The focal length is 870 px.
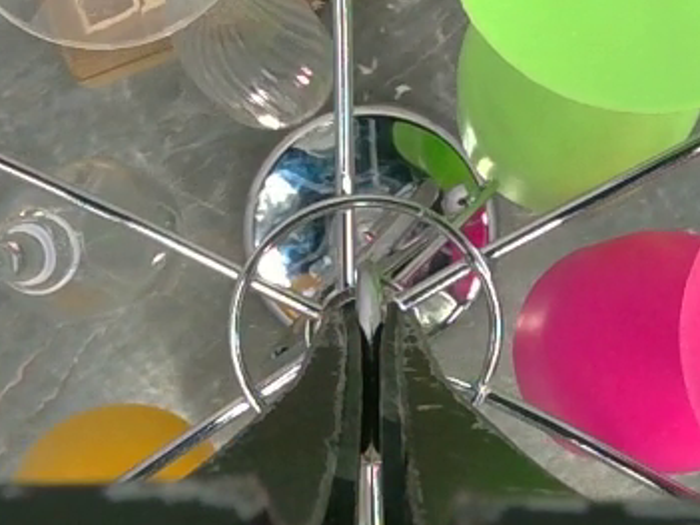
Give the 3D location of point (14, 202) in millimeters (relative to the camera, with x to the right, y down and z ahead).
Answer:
(-195, -36, 512)

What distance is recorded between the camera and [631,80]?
0.157 meters

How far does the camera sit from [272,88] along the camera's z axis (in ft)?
1.657

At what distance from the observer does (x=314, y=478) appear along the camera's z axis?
0.080 meters

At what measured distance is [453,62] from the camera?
520 millimetres

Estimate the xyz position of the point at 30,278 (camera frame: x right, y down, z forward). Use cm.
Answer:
(-18.5, 0.9, 51.2)

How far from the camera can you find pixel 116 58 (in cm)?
50.9

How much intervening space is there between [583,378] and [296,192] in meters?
0.277

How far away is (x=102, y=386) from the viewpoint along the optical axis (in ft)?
1.682

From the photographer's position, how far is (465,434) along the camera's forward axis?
0.092 meters

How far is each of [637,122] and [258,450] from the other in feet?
0.364

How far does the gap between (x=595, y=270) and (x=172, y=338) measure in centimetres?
30.7

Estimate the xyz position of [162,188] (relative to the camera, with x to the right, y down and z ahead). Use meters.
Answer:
(-0.110, -0.044, 0.514)

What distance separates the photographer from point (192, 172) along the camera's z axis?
51.5 cm

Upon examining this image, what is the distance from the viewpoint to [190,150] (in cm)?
51.5
